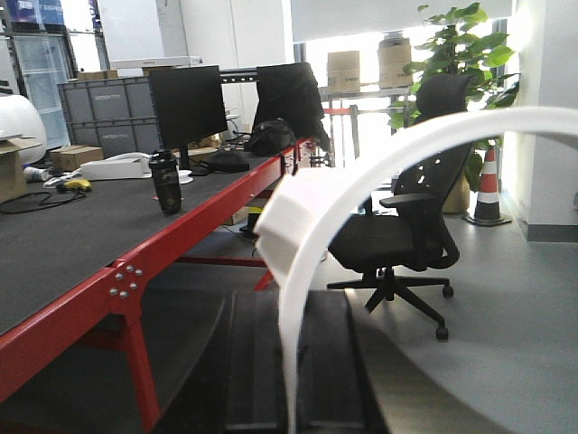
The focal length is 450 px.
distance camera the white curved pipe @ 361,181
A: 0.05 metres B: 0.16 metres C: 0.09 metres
C

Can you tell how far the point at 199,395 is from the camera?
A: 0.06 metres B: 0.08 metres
B

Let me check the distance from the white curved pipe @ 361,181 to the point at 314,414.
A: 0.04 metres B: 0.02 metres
A

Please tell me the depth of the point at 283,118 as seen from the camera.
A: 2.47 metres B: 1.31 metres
A

